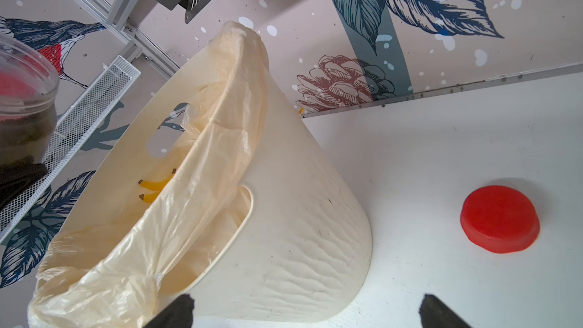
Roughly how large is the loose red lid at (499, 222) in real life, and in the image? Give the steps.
Physical span ≈ 7.2 cm
Edge pixels: (490, 251), (511, 188)
Apparent span = √((511 − 490)² + (251 − 188)²) = 66 px
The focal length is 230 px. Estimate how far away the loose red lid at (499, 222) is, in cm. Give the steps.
Depth = focal length × physical span ÷ apparent span = 230 × 7.2 ÷ 66 = 25.1 cm
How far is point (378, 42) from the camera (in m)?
0.43
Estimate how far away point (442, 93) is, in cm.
43.4
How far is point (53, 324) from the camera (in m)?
0.14
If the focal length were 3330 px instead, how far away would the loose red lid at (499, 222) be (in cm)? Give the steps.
Depth = focal length × physical span ÷ apparent span = 3330 × 7.2 ÷ 66 = 363.3 cm
